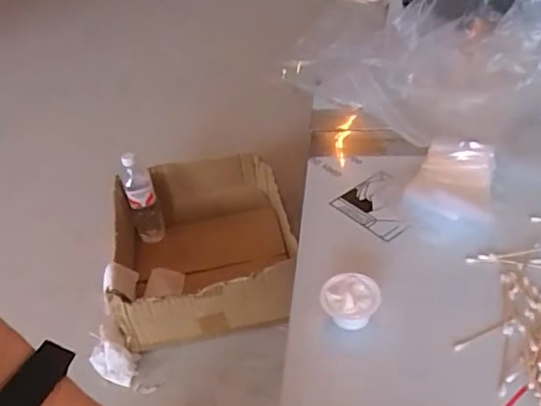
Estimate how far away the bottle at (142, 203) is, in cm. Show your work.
Endpoints: (127, 152), (156, 242)
Real span ≈ 21.7 cm
Apparent span = √((156 − 127)² + (242 − 152)²) = 95 px
Focal length ≈ 550 px
Distance = focal length × real span / apparent span = 550 × 21.7 / 95 = 125.6 cm
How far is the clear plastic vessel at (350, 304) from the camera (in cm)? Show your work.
Endpoints: (319, 301), (380, 301)
Real span ≈ 5.8 cm
Apparent span = 380 − 319 = 61 px
Distance = focal length × real span / apparent span = 550 × 5.8 / 61 = 52.3 cm
